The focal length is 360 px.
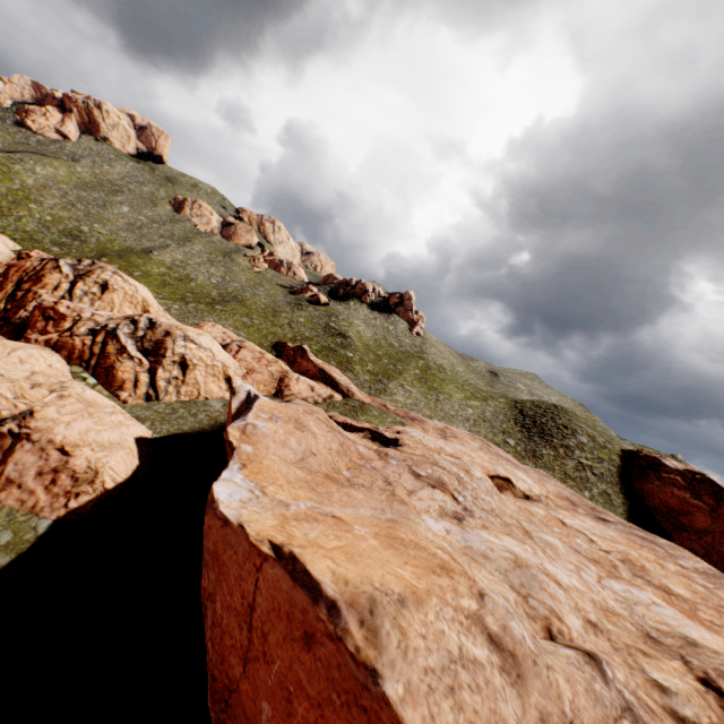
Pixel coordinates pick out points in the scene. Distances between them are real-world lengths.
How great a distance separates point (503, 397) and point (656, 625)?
160ft

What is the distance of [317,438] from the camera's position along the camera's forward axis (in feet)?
77.9

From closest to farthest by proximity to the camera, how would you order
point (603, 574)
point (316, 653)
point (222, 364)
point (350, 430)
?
point (316, 653), point (603, 574), point (350, 430), point (222, 364)

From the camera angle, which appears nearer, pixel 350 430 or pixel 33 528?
pixel 33 528

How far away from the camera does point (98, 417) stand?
25.0m

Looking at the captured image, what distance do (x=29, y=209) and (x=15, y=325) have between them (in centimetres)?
4735

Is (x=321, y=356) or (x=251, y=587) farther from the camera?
(x=321, y=356)

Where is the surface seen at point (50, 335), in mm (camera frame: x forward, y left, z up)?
(32250, 27765, 2368)

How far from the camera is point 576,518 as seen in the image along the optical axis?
30.7m

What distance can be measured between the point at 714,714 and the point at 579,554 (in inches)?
443

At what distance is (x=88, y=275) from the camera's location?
4109cm

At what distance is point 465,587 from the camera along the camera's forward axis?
12180 millimetres

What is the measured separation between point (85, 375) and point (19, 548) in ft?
56.2

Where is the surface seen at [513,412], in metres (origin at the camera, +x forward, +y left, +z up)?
(55.69, -23.23, -7.74)

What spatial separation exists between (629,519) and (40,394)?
5445 cm

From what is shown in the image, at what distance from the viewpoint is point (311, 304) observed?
7600 cm

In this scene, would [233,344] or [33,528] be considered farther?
[233,344]

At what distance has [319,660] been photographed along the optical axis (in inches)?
335

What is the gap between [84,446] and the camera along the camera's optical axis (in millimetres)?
21719

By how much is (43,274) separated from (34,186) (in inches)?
1918

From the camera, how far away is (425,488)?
21672mm

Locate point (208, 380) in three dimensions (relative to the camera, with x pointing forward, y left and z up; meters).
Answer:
(36.03, 15.26, -1.86)

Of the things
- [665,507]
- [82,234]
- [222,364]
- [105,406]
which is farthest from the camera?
[82,234]
